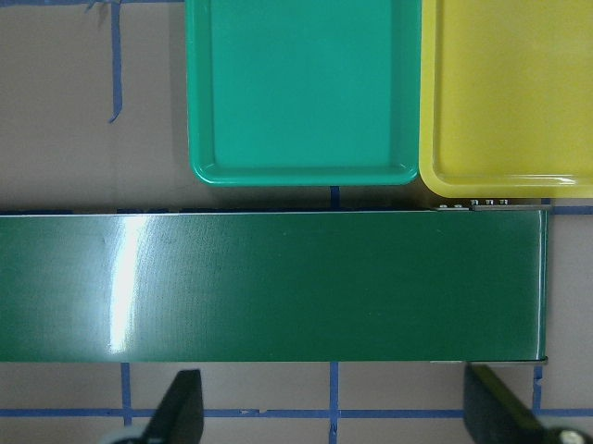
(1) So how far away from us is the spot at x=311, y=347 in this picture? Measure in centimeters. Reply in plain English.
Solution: The spot at x=311, y=347 has a depth from the camera of 43.1 centimeters.
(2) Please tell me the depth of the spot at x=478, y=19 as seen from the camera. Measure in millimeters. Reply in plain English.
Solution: The spot at x=478, y=19 is at a depth of 469 millimeters.
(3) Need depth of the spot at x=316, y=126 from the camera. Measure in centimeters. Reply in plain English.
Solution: In camera coordinates, the spot at x=316, y=126 has a depth of 48.1 centimeters.
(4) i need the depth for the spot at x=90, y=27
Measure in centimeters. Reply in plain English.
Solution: The spot at x=90, y=27 is at a depth of 47.8 centimeters.
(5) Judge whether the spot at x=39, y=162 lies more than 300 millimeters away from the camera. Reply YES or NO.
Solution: YES.
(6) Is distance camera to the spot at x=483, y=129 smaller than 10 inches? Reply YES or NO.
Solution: NO.
